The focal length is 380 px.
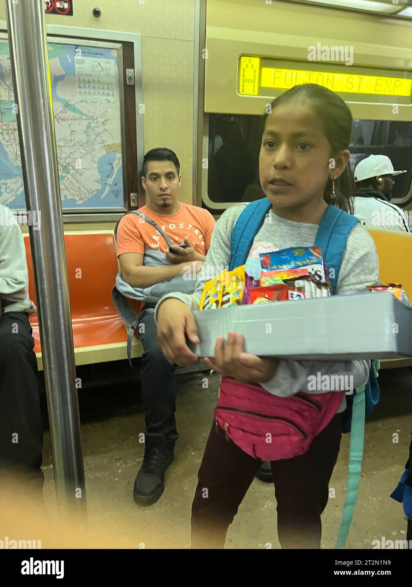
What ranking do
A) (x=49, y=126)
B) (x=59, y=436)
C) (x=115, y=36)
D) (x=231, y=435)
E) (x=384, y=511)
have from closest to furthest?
(x=49, y=126)
(x=59, y=436)
(x=231, y=435)
(x=384, y=511)
(x=115, y=36)

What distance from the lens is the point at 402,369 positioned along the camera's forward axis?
286 cm

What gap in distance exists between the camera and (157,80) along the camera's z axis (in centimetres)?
229

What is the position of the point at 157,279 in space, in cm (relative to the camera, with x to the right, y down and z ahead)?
(-24, -7, 191)

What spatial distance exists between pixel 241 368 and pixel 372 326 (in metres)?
0.22

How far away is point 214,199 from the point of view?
263 centimetres

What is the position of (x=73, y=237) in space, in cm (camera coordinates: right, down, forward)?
(-78, -33, 225)

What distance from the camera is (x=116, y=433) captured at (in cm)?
206

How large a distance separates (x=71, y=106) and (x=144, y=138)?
1.44ft

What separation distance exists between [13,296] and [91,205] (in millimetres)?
891

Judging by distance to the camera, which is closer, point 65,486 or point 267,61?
point 65,486

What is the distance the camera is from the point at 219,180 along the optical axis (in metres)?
2.60

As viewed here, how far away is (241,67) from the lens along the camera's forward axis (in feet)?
7.63

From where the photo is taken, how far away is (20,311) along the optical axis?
169 centimetres

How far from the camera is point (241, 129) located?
251 cm

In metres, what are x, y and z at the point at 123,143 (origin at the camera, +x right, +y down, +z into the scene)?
(-0.50, -0.91, 2.31)

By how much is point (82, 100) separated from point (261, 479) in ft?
7.26

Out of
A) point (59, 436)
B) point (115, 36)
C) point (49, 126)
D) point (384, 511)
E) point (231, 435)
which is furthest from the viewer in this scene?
point (115, 36)

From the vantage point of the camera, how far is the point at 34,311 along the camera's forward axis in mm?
1820

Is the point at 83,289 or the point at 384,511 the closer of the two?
the point at 384,511

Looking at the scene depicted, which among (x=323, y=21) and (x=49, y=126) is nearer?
(x=49, y=126)

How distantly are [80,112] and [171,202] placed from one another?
0.77 m

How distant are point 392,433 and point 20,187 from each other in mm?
2533
